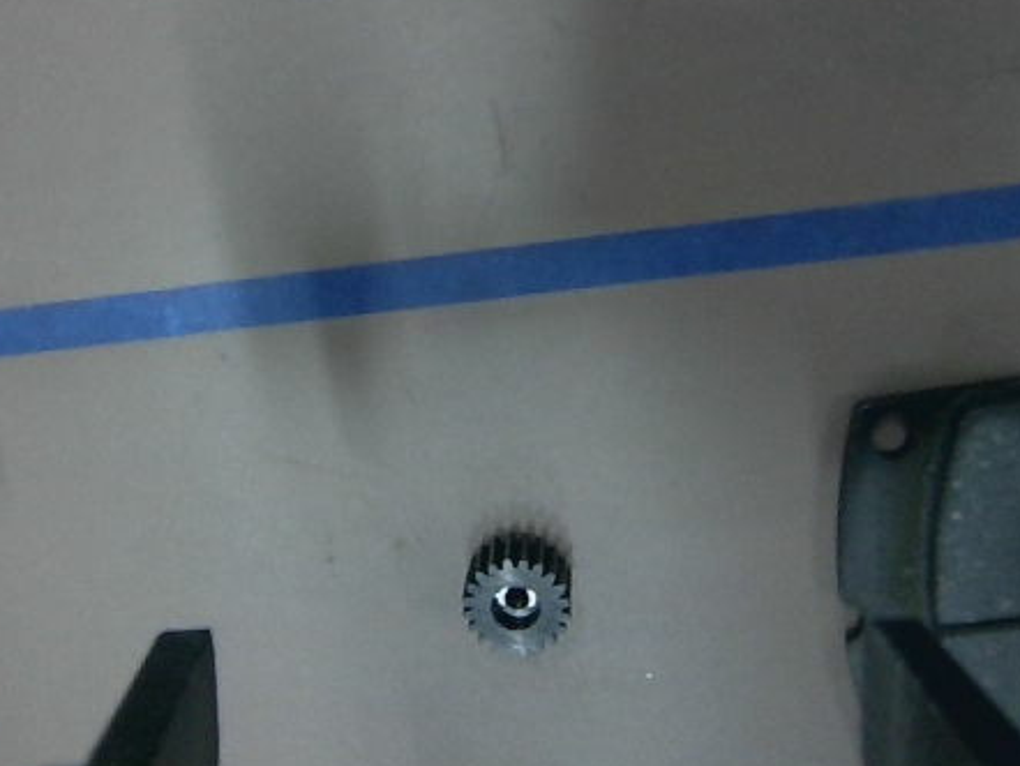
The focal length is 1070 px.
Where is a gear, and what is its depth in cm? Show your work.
Position in the image: (518, 589)
Opposite edges: (516, 531), (516, 654)
Size in the image = 654 - 531 = 123 px
Actual size ≈ 2.4 cm
Distance = focal length × actual size / size in the image = 1070 × 2.4 / 123 = 20.9 cm
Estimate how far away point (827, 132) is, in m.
0.193
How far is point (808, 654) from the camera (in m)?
0.217
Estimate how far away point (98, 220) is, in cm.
21.2
